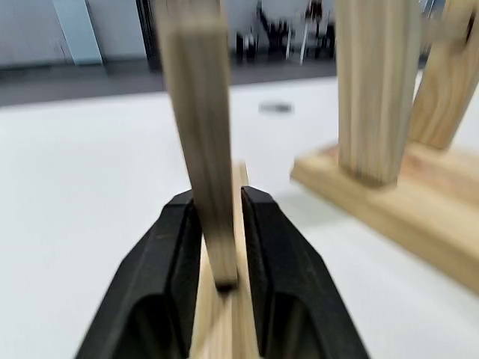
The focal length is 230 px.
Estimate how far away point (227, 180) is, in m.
0.070
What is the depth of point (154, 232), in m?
0.064
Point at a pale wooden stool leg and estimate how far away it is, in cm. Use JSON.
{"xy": [451, 72], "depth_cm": 18.6}
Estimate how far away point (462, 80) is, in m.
0.182
